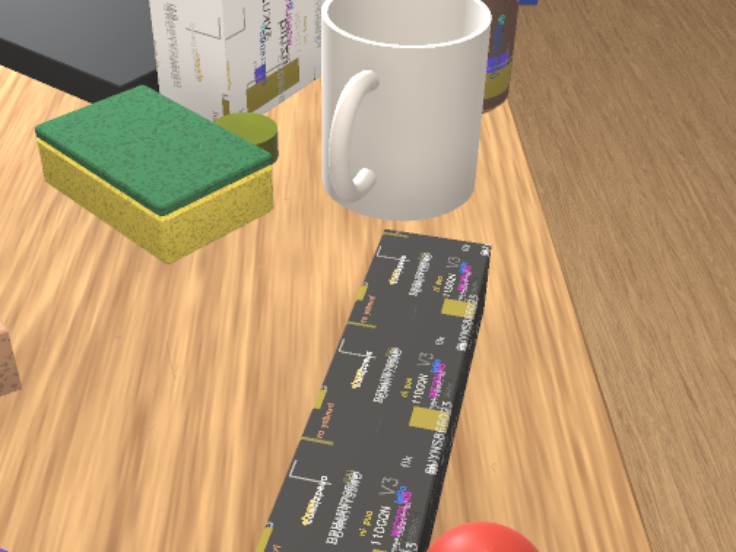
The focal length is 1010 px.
(1) which is nearer, the mug seen at (x=402, y=97) or the surface at (x=145, y=10)
Solution: the mug seen at (x=402, y=97)
(2) please estimate depth for the sponge seen at (x=156, y=171)
I need it in centimeters.
Solution: 48.2 cm
(3) Which is farther out, the surface at (x=130, y=162) or the box seen at (x=48, y=19)?
Solution: the box seen at (x=48, y=19)
